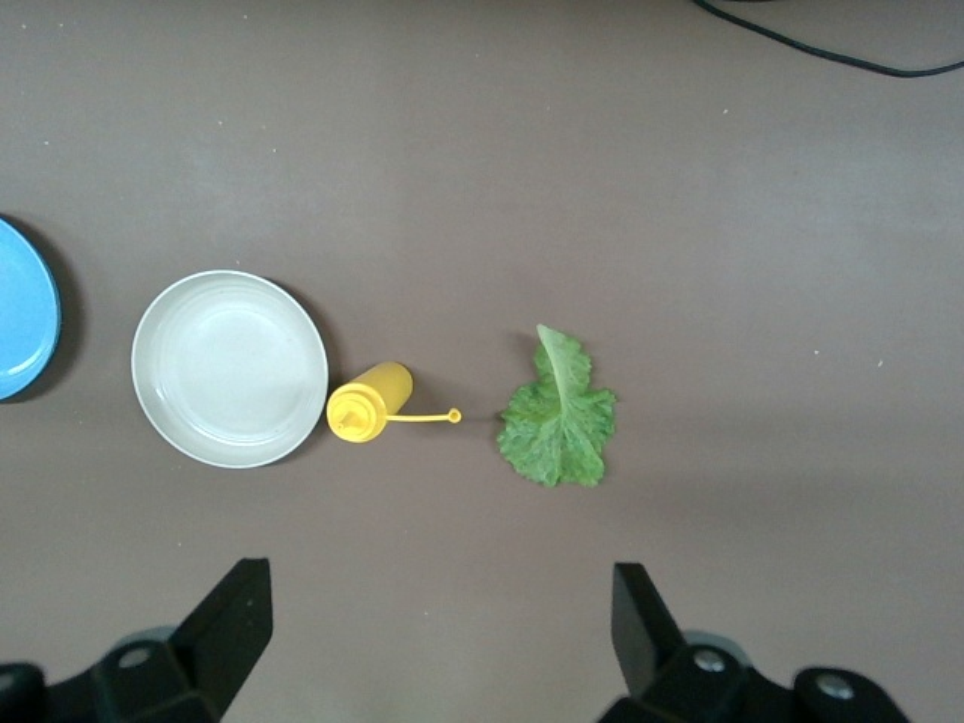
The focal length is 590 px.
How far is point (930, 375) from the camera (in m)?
0.578
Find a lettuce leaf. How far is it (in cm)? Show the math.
Position in the image: (561, 422)
Edges: (537, 481), (588, 357)
Apparent span = √((588 − 537)² + (481 − 357)²) = 134 px
True span ≈ 13.7 cm
Distance = focal length × true span ÷ apparent span = 590 × 13.7 ÷ 134 = 60.3 cm
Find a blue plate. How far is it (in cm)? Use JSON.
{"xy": [27, 289], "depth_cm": 57.9}
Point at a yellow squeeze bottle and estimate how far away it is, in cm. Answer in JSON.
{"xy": [363, 405], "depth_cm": 44.6}
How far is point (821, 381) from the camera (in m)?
0.582
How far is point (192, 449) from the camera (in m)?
0.591
